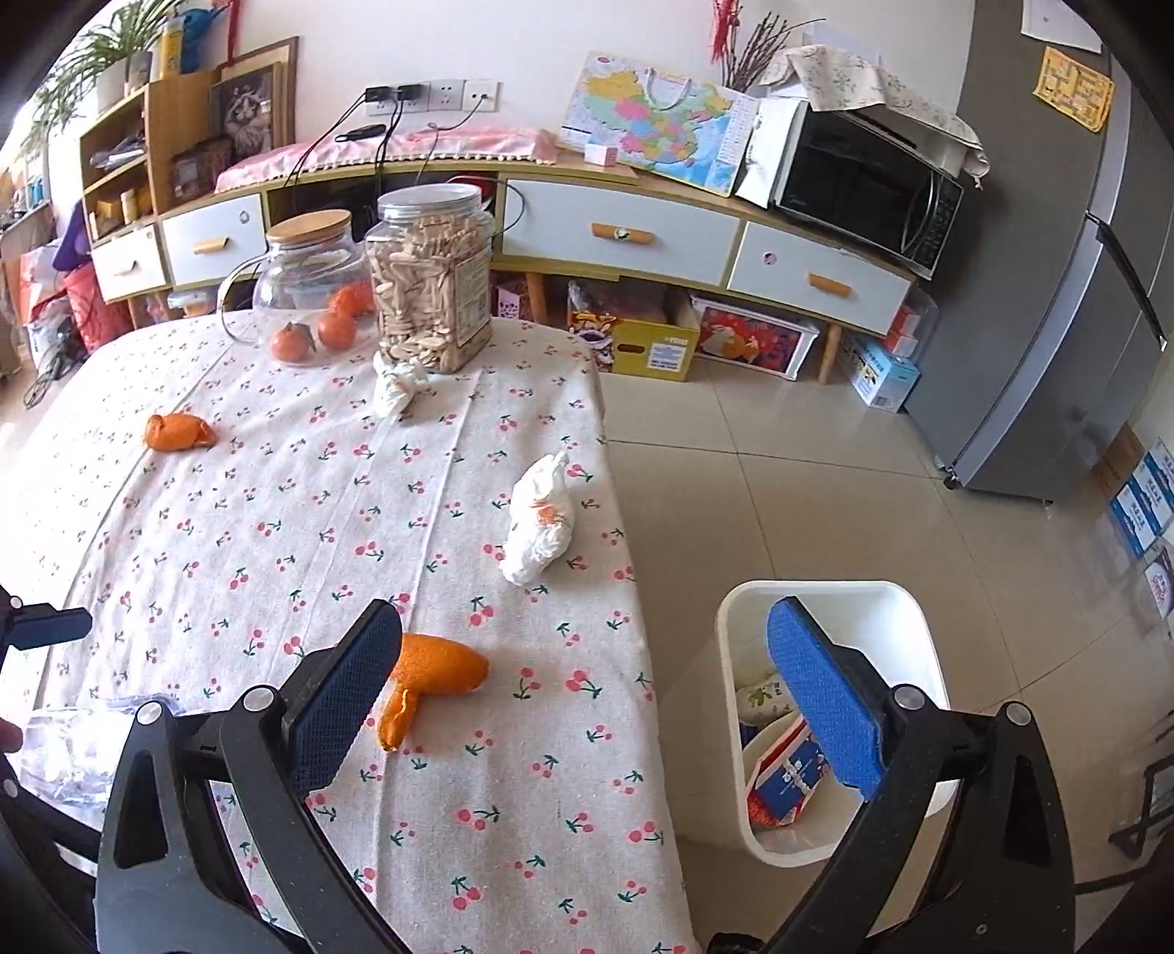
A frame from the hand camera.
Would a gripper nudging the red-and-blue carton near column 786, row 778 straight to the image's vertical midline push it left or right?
Left

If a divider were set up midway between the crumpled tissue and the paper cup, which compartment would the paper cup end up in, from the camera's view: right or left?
Right

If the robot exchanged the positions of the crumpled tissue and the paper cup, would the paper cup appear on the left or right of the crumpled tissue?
Left

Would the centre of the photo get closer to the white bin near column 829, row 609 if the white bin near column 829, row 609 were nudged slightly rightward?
No

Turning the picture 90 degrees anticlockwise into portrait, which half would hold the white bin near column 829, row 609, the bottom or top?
Top

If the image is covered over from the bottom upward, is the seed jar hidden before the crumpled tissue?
No

